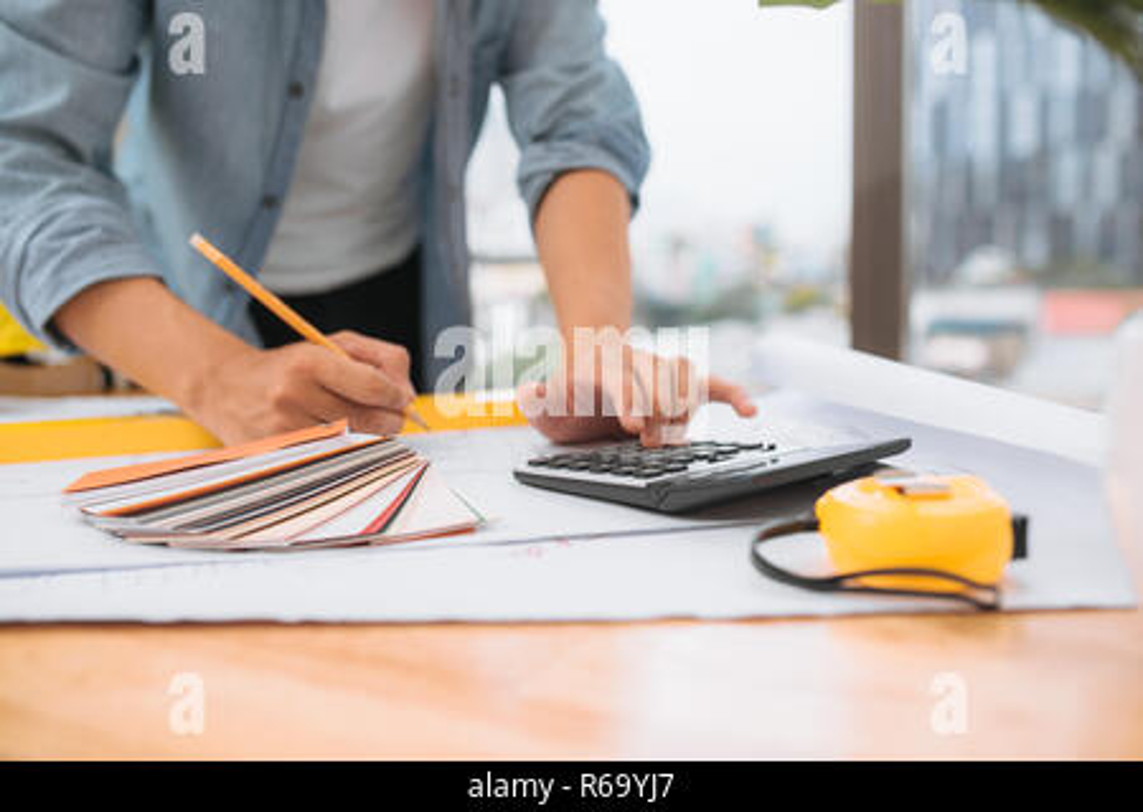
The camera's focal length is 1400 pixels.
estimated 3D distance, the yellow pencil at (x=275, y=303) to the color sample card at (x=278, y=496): 16.9 cm
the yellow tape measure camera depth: 53.0 cm
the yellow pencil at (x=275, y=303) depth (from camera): 78.3 cm
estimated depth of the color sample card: 64.9 cm
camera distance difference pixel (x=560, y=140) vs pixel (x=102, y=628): 53.8 cm
